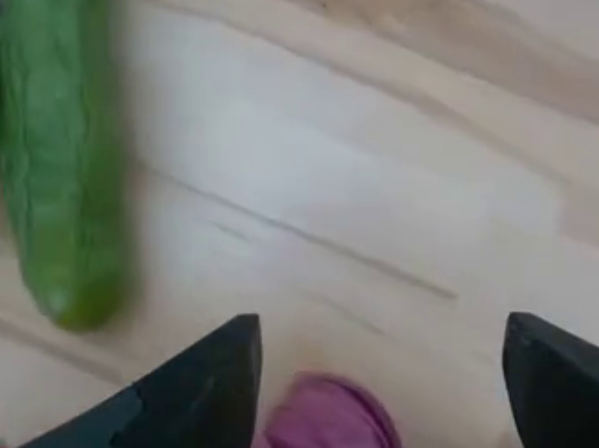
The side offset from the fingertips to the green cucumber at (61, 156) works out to 9cm to the left.
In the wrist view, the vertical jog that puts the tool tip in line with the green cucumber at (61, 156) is 2cm up.
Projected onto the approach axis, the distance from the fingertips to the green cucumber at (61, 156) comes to 8cm.
